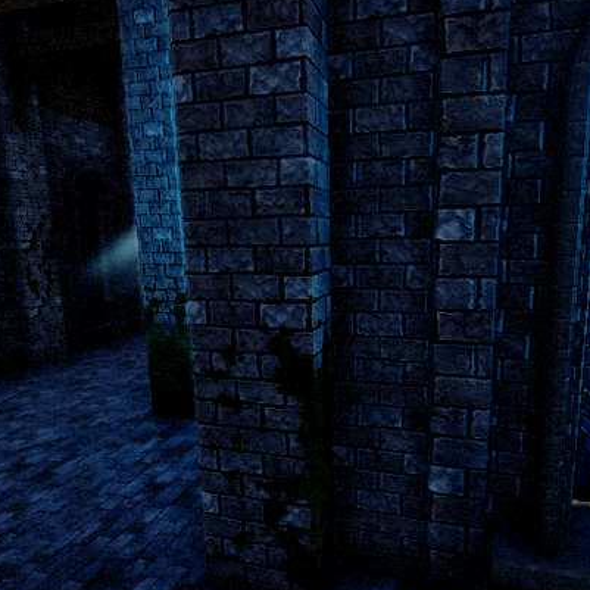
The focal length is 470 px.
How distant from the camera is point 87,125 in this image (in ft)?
42.6

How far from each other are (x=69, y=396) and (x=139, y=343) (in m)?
4.32

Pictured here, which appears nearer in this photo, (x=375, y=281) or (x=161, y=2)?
(x=375, y=281)

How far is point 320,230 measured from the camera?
3.38 meters

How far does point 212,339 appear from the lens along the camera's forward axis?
139 inches

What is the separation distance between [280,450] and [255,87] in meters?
2.54

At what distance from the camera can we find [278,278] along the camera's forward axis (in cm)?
329

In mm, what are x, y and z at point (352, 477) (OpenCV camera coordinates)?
(485, 1534, 3838)

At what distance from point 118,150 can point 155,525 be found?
11.8 metres

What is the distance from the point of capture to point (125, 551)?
14.4ft

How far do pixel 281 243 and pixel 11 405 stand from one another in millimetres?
7596

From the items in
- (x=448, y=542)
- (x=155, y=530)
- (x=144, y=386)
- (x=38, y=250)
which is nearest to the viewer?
(x=448, y=542)

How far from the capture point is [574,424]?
3167 mm

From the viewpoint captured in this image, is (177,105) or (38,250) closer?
(177,105)

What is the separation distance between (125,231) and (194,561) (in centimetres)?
1169

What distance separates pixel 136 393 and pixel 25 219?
4.93 metres

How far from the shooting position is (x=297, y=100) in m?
3.09

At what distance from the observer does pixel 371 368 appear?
12.0 feet

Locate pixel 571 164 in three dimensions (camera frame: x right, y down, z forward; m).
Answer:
(1.68, -0.79, 2.81)

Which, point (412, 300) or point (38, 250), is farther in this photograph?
point (38, 250)

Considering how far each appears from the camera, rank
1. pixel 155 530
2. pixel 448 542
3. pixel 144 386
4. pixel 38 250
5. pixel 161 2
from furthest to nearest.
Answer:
pixel 38 250 > pixel 144 386 > pixel 161 2 > pixel 155 530 > pixel 448 542

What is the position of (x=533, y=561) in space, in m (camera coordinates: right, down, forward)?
(1.67, 1.87, 3.11)

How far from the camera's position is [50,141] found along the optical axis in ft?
38.9
